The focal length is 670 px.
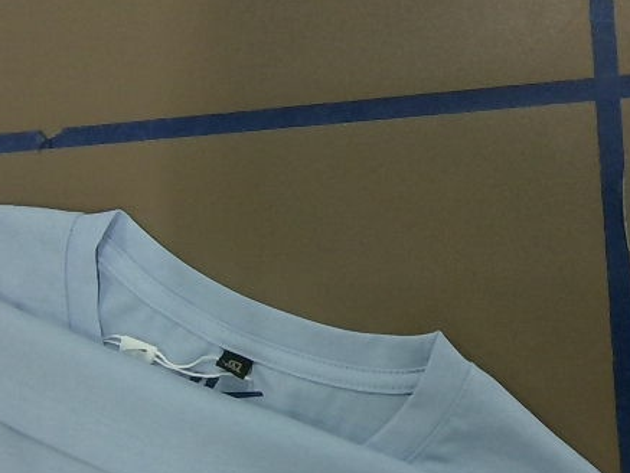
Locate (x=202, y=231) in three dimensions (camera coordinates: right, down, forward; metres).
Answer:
(-0.051, -0.002, 0.311)

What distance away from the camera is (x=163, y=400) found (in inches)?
11.93

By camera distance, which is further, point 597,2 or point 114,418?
point 114,418

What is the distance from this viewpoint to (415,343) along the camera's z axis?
0.282m

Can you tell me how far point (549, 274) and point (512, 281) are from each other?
1.6 centimetres

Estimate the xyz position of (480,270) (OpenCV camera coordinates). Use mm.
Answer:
(71, 14, 280)

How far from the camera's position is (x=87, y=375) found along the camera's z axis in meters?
0.313

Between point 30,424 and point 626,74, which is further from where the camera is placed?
point 30,424

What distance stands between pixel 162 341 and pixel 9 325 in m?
0.075

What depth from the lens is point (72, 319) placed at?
32.1 cm

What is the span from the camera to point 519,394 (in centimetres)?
27.1

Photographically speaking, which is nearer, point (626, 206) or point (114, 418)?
point (626, 206)

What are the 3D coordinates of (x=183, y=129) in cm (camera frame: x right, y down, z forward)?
(-6.1, -5.0, 31.8)

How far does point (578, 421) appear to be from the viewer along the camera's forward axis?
0.264 metres

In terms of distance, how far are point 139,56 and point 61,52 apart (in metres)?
0.041

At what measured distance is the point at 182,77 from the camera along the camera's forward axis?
1.053ft

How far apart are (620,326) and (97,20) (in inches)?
10.99

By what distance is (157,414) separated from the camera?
30.3 centimetres

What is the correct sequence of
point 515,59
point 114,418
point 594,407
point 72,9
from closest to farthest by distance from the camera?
point 594,407, point 515,59, point 114,418, point 72,9

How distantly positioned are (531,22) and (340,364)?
170 mm

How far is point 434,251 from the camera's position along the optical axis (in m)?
0.285

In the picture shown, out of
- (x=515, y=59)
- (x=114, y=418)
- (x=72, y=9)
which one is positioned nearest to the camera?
(x=515, y=59)

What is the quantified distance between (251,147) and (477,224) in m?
0.108
